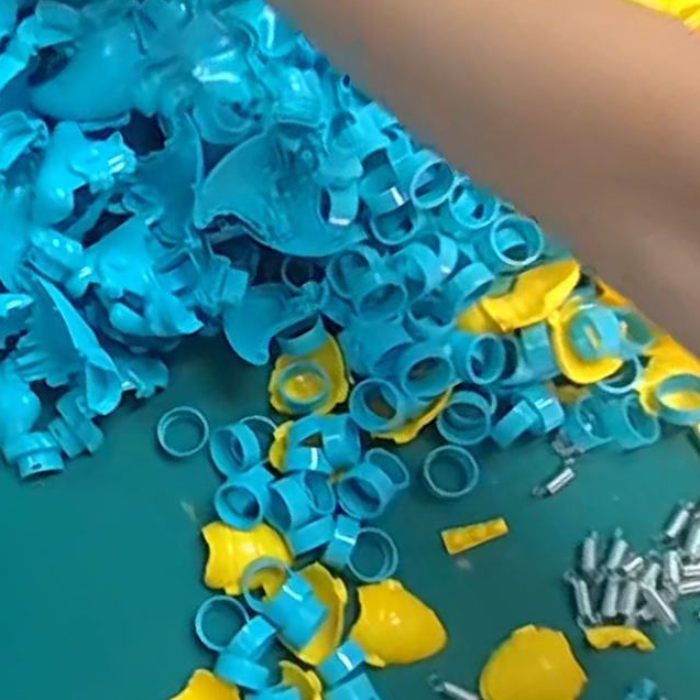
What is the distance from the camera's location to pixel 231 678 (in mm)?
371

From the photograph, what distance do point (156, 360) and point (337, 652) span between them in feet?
0.551

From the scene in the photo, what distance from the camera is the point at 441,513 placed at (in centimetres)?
43.4

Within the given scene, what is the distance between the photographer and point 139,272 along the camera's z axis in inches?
15.05

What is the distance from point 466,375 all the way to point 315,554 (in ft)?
0.377

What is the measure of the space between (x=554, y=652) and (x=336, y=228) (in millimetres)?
222

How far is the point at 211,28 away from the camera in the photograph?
1.343 feet

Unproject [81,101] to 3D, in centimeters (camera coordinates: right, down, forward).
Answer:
(-12.5, -11.4, 38.9)

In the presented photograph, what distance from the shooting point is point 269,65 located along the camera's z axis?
1.370 feet

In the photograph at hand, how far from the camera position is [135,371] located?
0.416 meters

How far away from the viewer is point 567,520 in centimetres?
44.0

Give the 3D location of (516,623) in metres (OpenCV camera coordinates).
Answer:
(0.076, 0.132, 0.419)

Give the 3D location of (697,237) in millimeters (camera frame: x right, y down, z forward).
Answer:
(92, -29, 263)

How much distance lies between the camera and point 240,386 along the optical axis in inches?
17.27

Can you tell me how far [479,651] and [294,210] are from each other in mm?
229

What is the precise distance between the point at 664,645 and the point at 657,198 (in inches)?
9.73

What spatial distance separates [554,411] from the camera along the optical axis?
0.440m

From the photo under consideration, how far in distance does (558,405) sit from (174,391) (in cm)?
18.8
